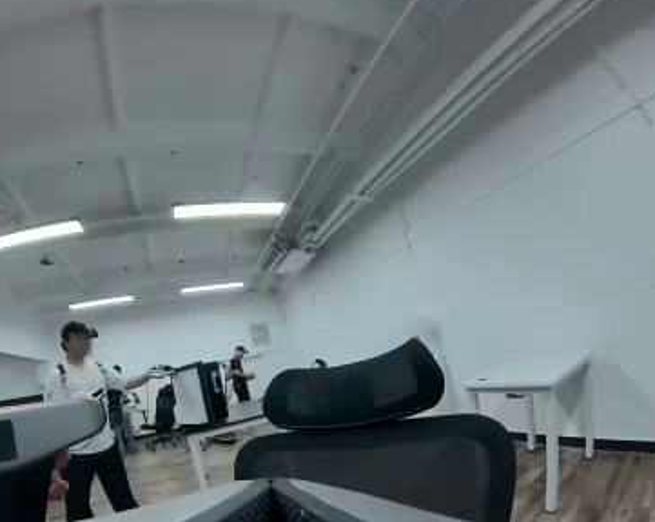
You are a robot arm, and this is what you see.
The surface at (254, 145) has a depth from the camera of 10.3 feet.
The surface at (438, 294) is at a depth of 9.7 feet.
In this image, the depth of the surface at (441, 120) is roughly 7.6 feet.
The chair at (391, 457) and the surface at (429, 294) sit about 9.3 feet from each other.
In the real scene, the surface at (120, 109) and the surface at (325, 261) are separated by 12.3 feet, point to point.
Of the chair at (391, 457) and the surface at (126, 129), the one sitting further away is the surface at (126, 129).
